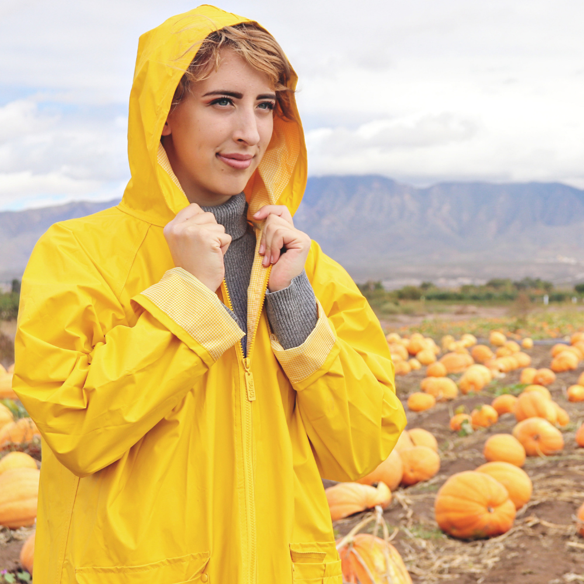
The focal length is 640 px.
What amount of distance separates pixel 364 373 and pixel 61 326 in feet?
2.86

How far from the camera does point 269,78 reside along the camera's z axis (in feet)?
6.42

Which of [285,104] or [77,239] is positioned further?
[285,104]

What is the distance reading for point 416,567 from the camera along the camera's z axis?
13.1ft

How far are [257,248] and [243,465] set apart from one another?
0.64m

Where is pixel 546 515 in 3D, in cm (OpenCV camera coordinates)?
(182, 159, 459)

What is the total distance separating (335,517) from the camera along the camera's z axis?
15.8 feet

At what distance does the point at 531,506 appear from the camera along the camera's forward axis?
16.0 ft

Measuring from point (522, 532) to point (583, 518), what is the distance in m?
0.44

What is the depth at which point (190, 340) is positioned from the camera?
5.40ft

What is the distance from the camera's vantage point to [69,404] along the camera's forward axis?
1.55 metres

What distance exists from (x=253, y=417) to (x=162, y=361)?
36 centimetres

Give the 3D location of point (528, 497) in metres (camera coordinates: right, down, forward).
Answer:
(1.80, 1.56, 4.89)

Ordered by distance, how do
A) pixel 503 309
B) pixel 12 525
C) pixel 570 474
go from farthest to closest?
pixel 503 309, pixel 570 474, pixel 12 525

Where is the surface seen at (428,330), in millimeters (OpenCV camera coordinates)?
(3765, 1051, 17703)

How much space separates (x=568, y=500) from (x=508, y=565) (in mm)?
1208

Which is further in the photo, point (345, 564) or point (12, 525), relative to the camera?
point (12, 525)

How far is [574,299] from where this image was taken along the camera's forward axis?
3159 centimetres

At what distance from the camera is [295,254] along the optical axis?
1890mm

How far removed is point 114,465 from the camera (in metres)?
1.70

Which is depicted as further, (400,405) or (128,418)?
(400,405)

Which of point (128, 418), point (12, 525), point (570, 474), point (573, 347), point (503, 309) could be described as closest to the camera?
point (128, 418)

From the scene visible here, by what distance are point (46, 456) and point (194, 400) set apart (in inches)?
20.1
